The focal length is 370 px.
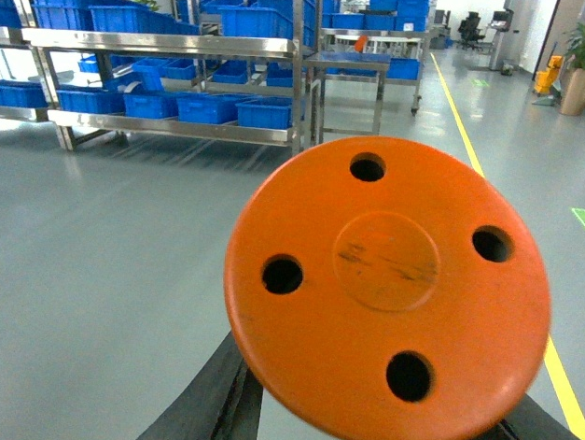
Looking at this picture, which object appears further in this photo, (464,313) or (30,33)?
(30,33)

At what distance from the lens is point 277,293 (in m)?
0.087

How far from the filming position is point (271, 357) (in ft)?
0.233

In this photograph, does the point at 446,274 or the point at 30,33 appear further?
the point at 30,33

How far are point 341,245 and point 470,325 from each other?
0.030 m

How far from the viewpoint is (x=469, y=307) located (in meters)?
0.075

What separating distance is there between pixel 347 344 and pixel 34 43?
3.176 metres

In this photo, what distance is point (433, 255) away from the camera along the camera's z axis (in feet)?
0.260

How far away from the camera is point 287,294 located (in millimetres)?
78

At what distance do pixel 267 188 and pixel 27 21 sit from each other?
3251 millimetres

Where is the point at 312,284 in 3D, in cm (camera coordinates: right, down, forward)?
(0.4, 1.4, 7.9)

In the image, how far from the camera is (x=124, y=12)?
7.396 ft

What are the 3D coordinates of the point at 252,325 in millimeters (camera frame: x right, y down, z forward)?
(-8, 21, 73)

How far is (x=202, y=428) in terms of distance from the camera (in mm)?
63

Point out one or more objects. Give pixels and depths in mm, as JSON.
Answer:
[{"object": "round orange cap", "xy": [386, 285], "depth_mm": 77}]

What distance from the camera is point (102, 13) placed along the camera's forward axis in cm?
229.4
